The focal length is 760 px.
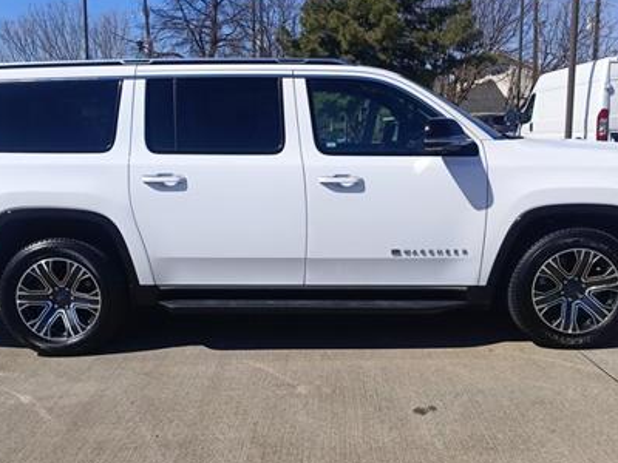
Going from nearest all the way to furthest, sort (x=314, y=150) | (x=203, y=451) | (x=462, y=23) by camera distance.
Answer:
(x=203, y=451)
(x=314, y=150)
(x=462, y=23)

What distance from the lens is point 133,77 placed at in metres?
5.09

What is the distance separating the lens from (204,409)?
13.8ft

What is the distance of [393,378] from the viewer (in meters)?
4.68

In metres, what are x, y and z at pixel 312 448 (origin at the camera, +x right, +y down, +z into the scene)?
(0.02, 1.08, 3.75)

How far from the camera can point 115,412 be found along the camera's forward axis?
4187mm

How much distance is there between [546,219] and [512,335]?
947 millimetres

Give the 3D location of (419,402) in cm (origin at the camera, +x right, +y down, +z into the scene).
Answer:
(63, 97, 432)

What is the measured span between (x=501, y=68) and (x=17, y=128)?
3601 centimetres

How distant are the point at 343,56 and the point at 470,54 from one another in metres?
4.55

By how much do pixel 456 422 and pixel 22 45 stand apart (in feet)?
123

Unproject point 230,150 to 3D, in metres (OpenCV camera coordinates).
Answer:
(-0.52, -0.54, 5.01)

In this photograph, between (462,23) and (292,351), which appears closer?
(292,351)

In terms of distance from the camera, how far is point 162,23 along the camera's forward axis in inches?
1228

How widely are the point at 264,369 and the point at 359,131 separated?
169cm

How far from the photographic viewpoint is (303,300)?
5.08 meters

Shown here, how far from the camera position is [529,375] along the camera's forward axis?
15.6 ft

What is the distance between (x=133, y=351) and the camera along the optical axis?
17.3 feet

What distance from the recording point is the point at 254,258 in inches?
199

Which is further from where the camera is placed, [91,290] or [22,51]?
[22,51]

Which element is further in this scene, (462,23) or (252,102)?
(462,23)

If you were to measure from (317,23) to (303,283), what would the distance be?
22748mm

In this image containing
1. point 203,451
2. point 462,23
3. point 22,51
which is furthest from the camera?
point 22,51
